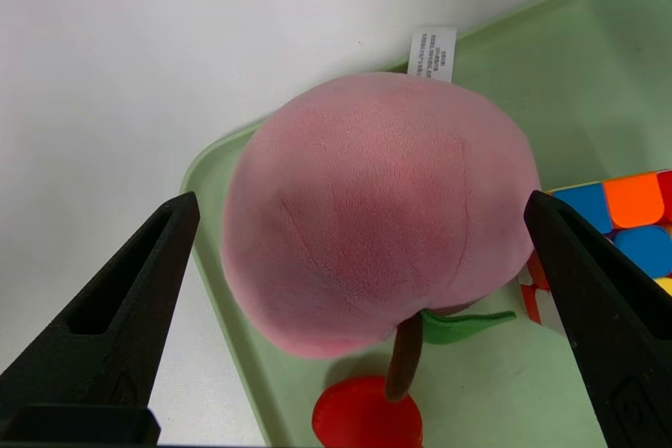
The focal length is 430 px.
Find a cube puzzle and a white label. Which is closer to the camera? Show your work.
Cube puzzle: pixel (661, 240), depth ≈ 14.6 cm
White label: pixel (433, 52), depth ≈ 19.6 cm
Compare the depths: 14.6 < 19.6
Closer: cube puzzle
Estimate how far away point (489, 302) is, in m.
0.203
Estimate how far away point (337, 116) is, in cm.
14.0
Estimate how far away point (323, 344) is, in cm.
14.6
